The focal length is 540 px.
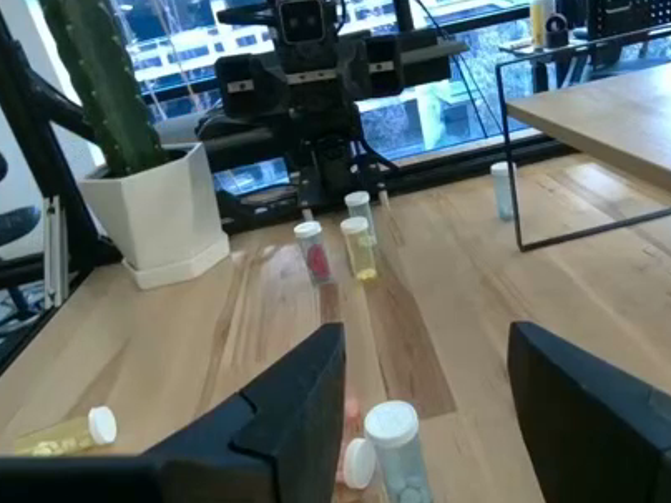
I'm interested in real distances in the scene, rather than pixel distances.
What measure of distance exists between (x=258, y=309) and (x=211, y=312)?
52 millimetres

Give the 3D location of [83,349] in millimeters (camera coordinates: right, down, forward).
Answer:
(-247, 97, 554)

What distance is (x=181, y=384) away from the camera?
45.3 cm

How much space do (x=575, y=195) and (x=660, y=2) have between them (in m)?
2.130

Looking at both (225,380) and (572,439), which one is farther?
(225,380)

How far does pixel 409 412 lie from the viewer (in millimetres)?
264

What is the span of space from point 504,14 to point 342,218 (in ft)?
9.971

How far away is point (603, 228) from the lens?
0.520 meters

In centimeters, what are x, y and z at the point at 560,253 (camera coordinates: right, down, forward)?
(21.4, 0.2, 49.4)

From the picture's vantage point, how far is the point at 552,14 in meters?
2.566

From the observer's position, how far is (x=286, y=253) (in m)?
0.656

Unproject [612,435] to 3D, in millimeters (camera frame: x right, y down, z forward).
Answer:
(35, 23, 65)

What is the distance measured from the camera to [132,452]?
0.389 m

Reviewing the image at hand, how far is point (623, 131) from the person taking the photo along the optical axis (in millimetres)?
314

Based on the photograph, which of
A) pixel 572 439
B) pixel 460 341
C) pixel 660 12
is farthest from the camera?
pixel 660 12

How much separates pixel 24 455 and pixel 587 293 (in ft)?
1.472

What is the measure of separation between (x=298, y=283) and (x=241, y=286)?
0.224 ft

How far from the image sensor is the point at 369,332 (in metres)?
0.454

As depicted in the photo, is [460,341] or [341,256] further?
[341,256]

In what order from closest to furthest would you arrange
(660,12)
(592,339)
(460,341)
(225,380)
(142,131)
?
(592,339) < (460,341) < (225,380) < (142,131) < (660,12)

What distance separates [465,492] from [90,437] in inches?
10.87

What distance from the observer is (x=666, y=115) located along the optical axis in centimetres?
32.8

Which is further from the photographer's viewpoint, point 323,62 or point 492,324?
point 323,62
